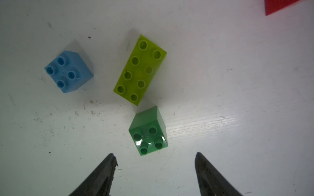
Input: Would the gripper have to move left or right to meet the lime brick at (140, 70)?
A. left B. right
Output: A.
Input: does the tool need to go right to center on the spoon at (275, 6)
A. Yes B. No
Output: A.
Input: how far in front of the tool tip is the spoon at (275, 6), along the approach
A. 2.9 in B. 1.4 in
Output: A.
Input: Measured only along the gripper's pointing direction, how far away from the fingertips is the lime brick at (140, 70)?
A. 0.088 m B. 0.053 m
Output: B.
